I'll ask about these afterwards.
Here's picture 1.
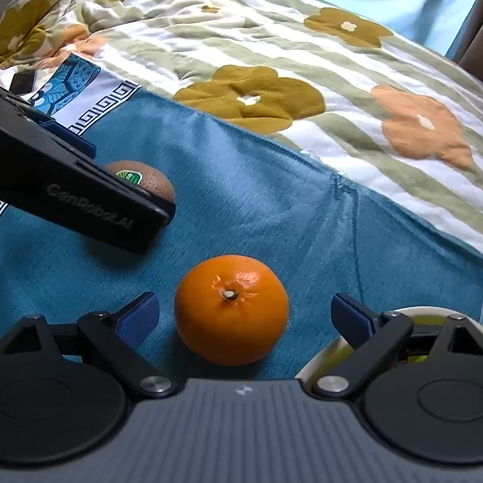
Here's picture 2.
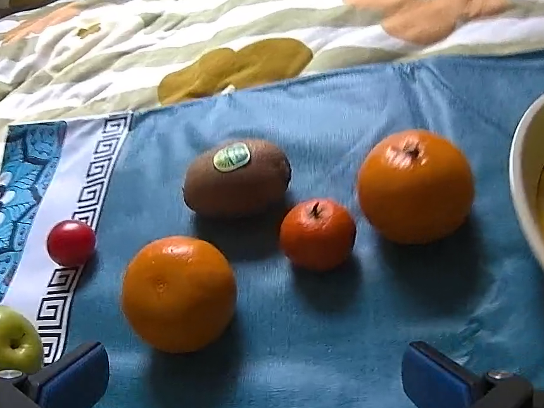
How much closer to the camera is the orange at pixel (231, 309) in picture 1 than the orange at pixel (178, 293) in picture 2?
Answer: 3.1 inches
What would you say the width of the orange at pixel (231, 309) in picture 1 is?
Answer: about 2.4 inches
